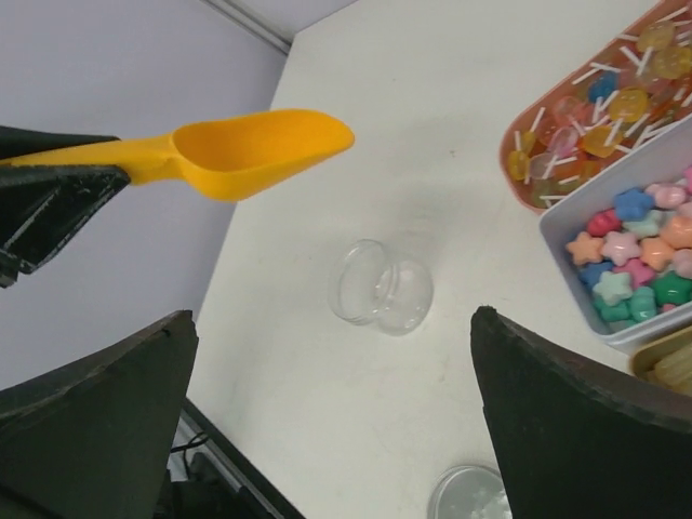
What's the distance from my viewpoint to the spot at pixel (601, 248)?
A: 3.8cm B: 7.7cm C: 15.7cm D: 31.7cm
D: 31.7cm
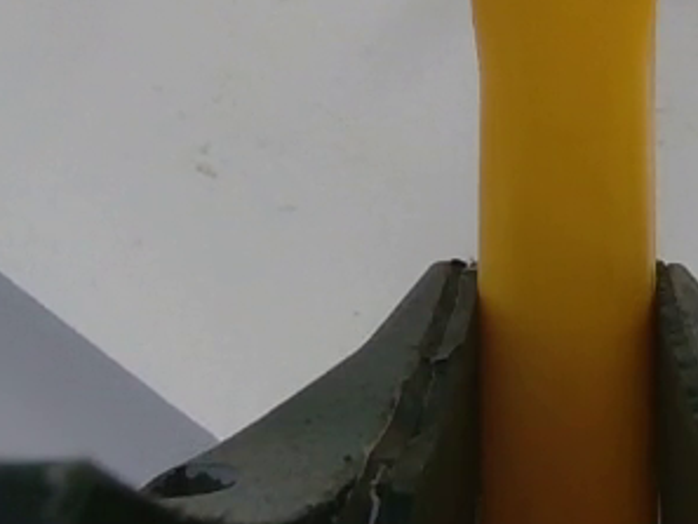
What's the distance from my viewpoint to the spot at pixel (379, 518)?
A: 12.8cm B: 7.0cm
B: 7.0cm
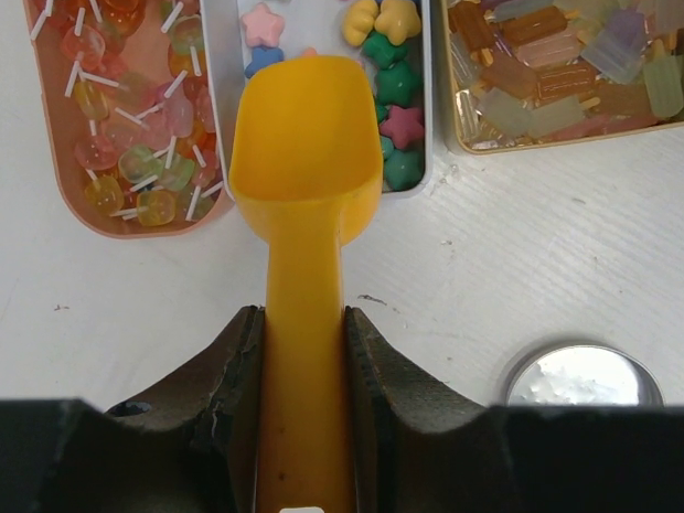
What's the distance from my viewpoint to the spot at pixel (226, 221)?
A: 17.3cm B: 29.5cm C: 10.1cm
B: 29.5cm
